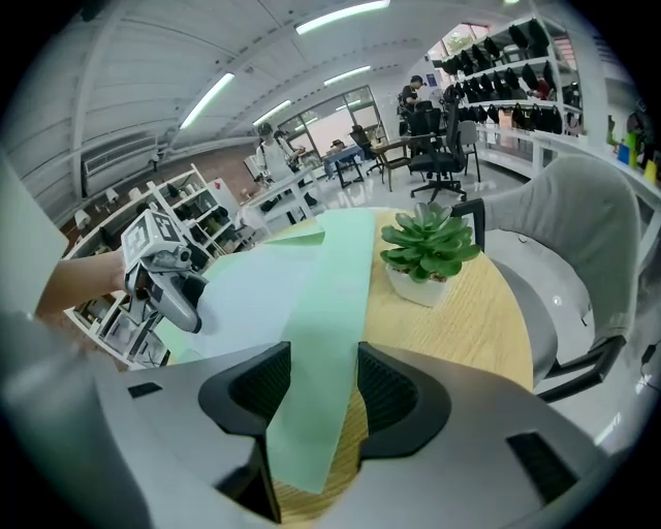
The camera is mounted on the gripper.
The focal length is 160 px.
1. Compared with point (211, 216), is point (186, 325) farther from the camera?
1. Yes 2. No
2
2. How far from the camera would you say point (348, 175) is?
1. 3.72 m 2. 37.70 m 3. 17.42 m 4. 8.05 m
1
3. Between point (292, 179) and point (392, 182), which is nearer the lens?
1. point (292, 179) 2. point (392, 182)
1
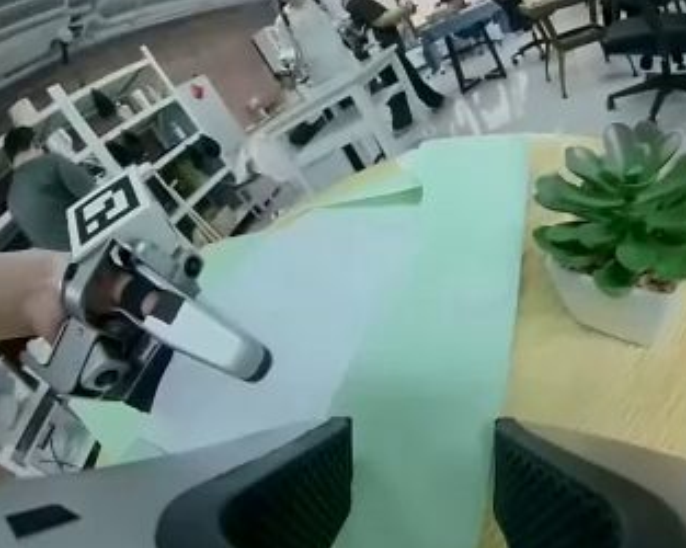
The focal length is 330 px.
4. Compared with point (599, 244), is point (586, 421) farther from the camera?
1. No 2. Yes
2
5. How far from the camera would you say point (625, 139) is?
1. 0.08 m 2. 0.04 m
1
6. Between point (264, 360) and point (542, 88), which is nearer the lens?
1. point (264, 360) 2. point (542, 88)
1
